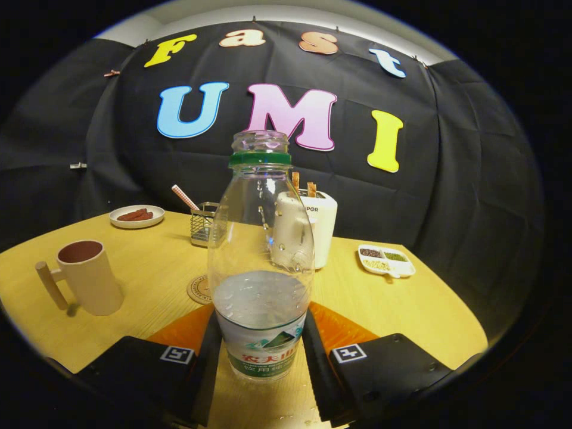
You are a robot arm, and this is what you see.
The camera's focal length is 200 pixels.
Prompt: farther from camera: the plate near (137, 216) or the coaster near (199, 289)?
Response: plate

Prompt: From this vantage point, how far off is the white toaster near (320, 229), in centimetres?
Response: 36.2

Prompt: Which one is farther, camera-wise: the bottle near (260, 256) or the divided dish near (386, 260)?
Response: divided dish

Prompt: Which is more close to camera, the spot at pixel (361, 223) or the spot at pixel (276, 154)?
Response: spot at pixel (276, 154)

Prompt: Give the depth of the spot at pixel (193, 337) relative to the camera. Report lengths in centimetres.
Response: 7.8

Prompt: Is the spot at pixel (328, 160) more in the foreground than the spot at pixel (288, 342)?
Response: nope

Prompt: How far into the scene is the spot at pixel (242, 265), counting from the camera, in centimetres?
Response: 8.9

